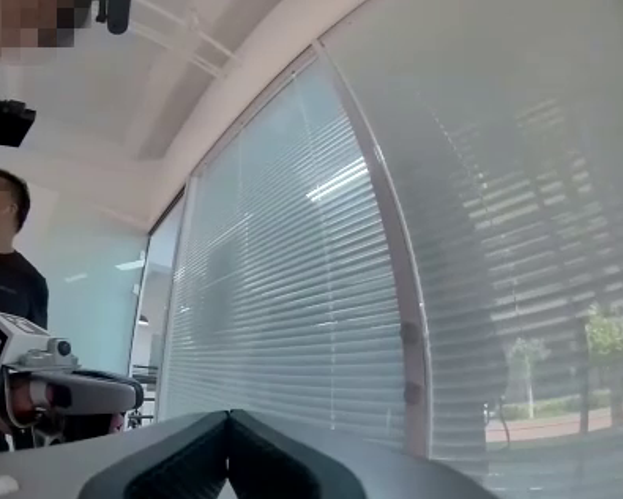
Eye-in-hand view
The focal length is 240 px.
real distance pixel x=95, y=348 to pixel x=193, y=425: 79 in
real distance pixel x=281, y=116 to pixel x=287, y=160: 10 in
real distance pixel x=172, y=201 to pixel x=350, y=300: 61 in
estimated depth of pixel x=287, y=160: 31 in
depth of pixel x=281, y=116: 36 in
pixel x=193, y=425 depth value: 3 in
